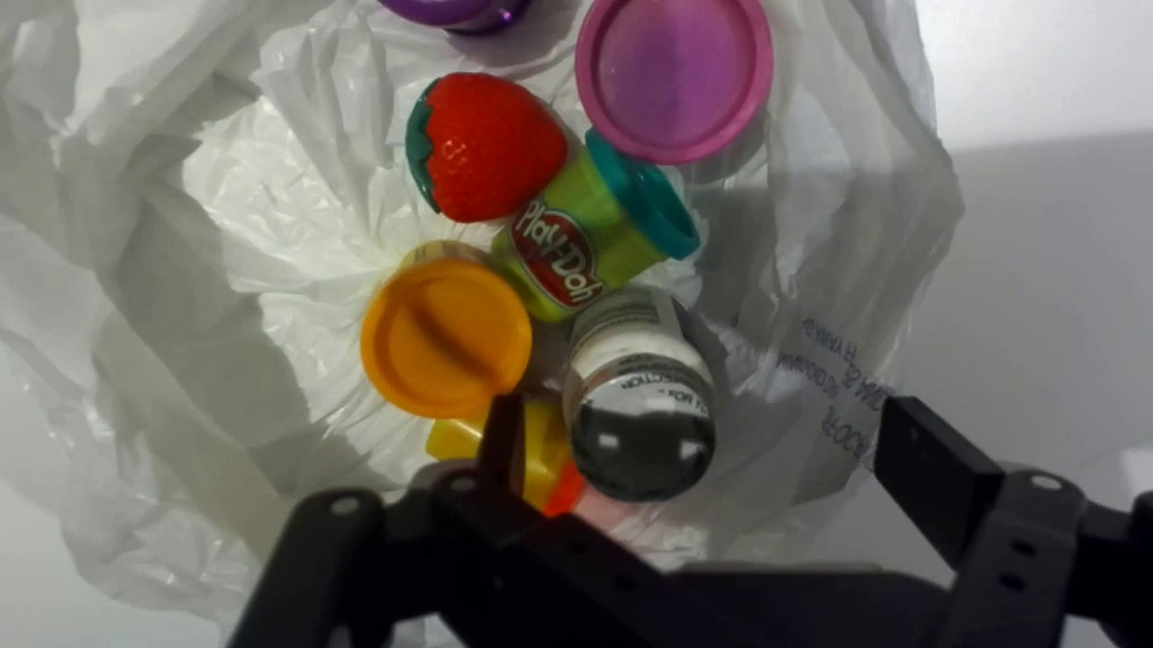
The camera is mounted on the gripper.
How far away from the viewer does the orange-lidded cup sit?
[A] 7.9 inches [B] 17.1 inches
[A]

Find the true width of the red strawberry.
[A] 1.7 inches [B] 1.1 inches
[A]

